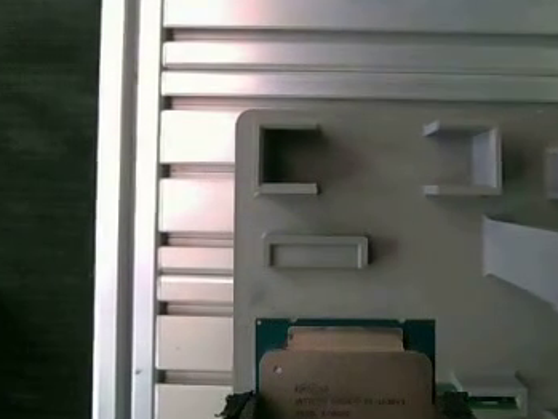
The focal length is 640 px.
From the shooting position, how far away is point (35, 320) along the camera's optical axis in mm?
1237

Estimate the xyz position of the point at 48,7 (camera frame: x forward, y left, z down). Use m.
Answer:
(1.224, 0.446, -0.393)

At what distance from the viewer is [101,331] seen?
37.9 centimetres

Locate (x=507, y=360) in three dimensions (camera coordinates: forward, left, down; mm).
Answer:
(359, -130, 85)

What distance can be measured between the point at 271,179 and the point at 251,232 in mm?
34

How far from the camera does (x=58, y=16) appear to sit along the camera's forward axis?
4.014ft

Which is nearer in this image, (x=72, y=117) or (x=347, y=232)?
(x=347, y=232)

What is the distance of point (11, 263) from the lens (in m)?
1.237

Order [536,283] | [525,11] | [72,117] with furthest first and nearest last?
[72,117], [525,11], [536,283]

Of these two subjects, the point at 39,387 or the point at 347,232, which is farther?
the point at 39,387

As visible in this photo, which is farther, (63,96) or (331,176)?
(63,96)

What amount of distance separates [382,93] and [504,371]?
0.566 feet

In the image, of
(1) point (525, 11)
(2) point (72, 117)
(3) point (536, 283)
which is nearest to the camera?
(3) point (536, 283)

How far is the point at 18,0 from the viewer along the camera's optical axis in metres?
1.228

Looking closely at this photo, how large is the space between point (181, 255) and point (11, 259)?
97.6 cm

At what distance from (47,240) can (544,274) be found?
1115 millimetres

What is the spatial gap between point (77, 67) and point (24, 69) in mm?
104

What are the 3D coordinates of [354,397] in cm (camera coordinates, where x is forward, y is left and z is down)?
(15.7, -1.9, 4.6)

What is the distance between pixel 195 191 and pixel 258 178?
2.46 inches

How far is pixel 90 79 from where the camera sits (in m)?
1.223

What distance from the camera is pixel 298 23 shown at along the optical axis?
1.195 ft

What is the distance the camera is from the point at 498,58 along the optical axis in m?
0.358

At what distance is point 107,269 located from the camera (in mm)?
377
